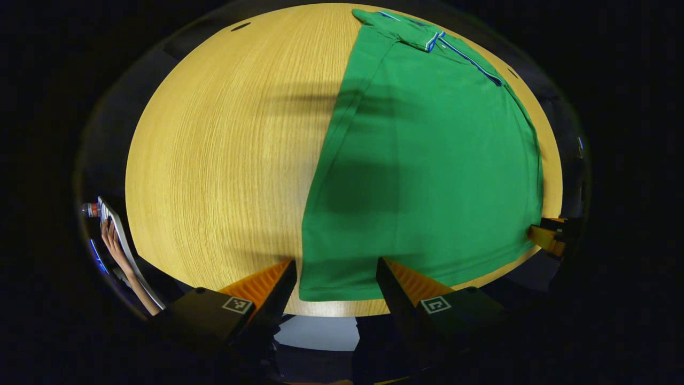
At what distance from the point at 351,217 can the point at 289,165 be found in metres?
0.07

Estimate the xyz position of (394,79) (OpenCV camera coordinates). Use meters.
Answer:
(0.054, -0.132, 0.127)

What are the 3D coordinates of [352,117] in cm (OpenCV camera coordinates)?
(1.0, -7.4, 12.7)

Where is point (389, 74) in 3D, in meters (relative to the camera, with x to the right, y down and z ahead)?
(0.049, -0.141, 0.127)

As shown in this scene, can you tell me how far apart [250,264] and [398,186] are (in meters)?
0.15

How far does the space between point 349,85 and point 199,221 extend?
0.20 metres

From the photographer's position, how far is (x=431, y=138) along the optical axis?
0.427ft

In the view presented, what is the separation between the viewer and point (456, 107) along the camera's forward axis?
131mm

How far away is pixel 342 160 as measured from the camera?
0.13 meters

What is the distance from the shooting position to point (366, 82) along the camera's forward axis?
0.13m

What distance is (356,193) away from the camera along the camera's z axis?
129 millimetres

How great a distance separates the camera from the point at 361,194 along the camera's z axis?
12.9cm

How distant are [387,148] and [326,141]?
4.9cm

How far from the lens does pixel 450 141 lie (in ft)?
0.43

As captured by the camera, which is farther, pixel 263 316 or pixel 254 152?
pixel 254 152

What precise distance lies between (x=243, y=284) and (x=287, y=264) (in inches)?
1.64

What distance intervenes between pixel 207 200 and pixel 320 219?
109 mm

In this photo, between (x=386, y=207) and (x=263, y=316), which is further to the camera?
(x=386, y=207)

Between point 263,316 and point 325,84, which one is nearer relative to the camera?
point 263,316

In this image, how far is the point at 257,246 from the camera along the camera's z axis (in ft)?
0.42

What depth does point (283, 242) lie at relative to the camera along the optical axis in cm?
12.9
